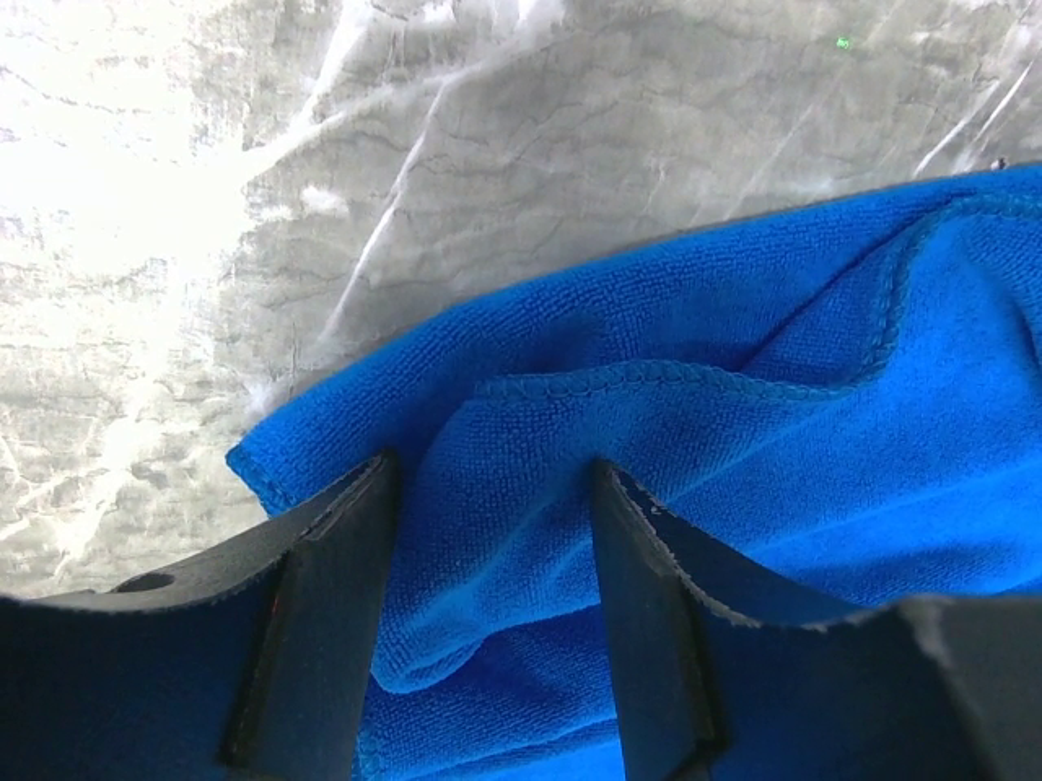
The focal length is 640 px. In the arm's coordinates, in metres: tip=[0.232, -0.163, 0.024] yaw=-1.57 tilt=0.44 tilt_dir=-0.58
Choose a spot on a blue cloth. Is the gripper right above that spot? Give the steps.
Blue cloth: at (816, 378)
Where the gripper would land: (493, 470)
Gap right in the image ≈ 0.073 m
Gap up in the image ≈ 0.022 m
Image right, in the arm's axes = (cos(yaw), sin(yaw)) = (cos(-1.57), sin(-1.57)) = (0.001, -1.000)
Image up, in the arm's axes = (-sin(yaw), cos(yaw)) = (1.000, 0.001)
Move = gap right × image right + gap up × image up = 0.073 × (0.001, -1.000) + 0.022 × (1.000, 0.001) = (0.022, -0.073) m
New position = tip + move = (0.232, -0.163) + (0.022, -0.073) = (0.254, -0.236) m
Distance to move = √(0.022² + (-0.073)²) = 0.076 m
Lined up (within 0.02 m)? 0.076 ≥ 0.02, so no
